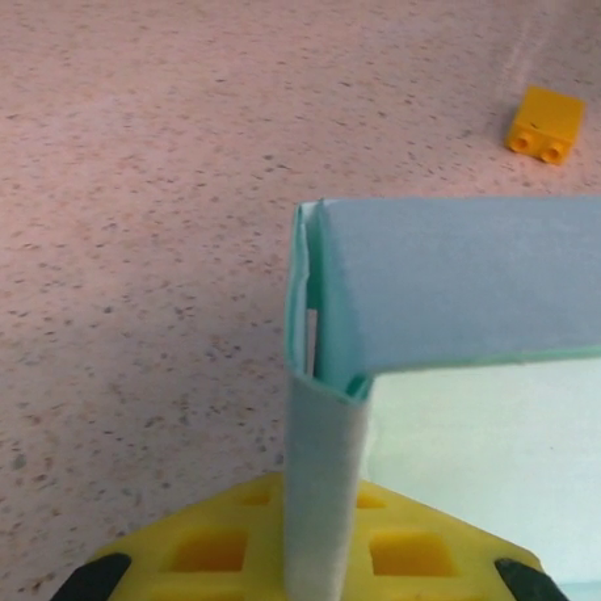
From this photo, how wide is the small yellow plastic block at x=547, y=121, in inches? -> 1.2 inches
